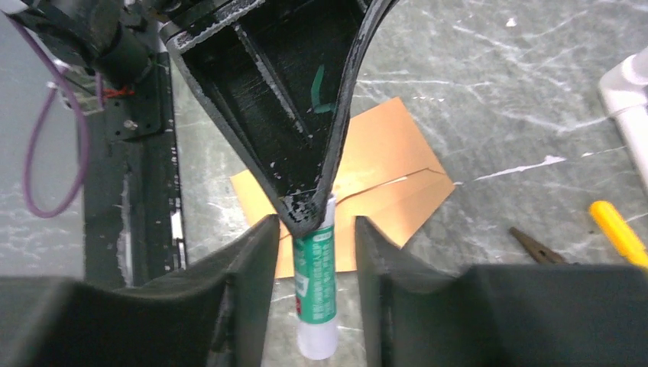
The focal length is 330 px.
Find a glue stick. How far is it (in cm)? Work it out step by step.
Pixel: (313, 248)
Endpoints: (295, 278), (335, 277)
Size in pixels = sqrt((335 - 295)**2 + (278 - 277)**2) = 40 px
Physical size ~ 1.8 cm
Depth = focal length * physical size / size in pixels = 330 * 1.8 / 40 = 14.8 cm
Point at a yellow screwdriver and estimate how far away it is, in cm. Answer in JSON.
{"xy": [620, 233], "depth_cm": 32.1}
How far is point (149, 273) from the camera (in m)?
0.369
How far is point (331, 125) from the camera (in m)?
0.125
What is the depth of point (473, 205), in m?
0.356
